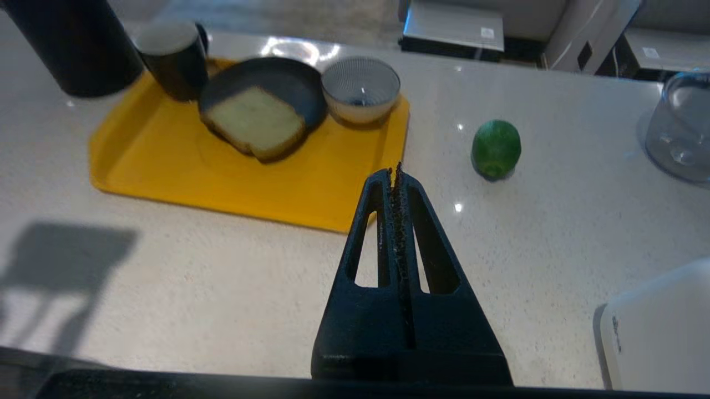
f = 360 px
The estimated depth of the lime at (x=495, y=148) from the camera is 47.2 centimeters.
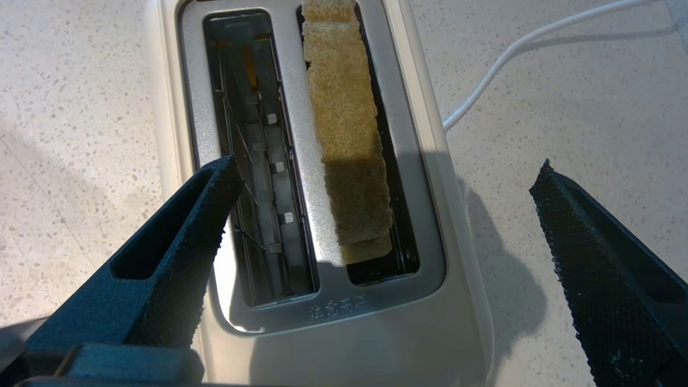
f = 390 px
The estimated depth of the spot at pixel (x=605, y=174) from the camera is 36.5 centimeters.
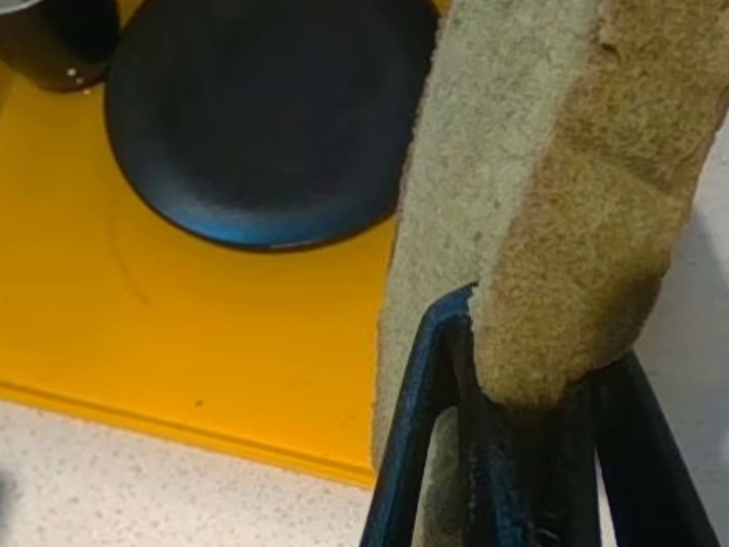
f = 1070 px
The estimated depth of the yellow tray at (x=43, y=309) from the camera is 61.3 centimeters.
